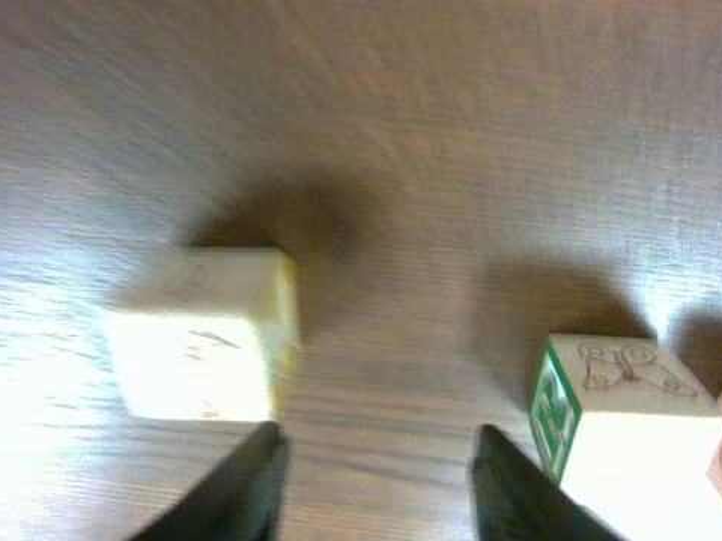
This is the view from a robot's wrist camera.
Query: Checking: how far is the spot at (119, 392) from my camera right now? In millimeters, please.
Result: about 143mm
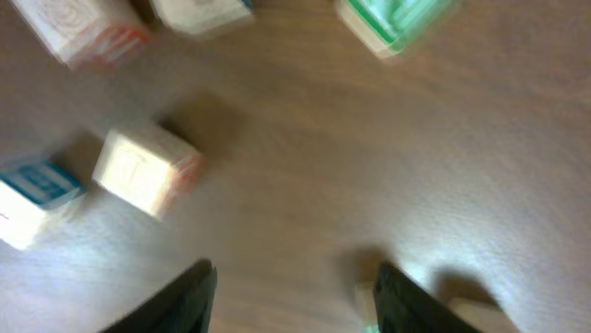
Query: Checking: how far is the spot at (133, 165) from my camera right now? In millimeters, please.
Result: about 138mm
